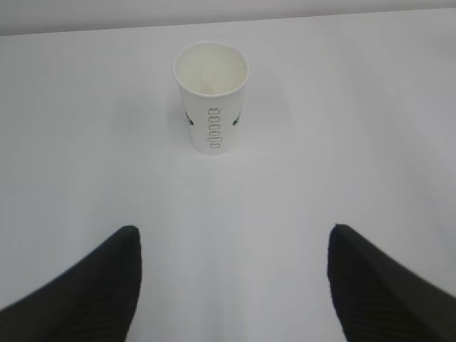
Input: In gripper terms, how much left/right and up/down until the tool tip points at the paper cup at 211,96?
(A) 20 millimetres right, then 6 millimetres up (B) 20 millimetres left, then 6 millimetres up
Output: B
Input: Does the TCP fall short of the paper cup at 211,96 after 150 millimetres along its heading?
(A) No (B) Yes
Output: B
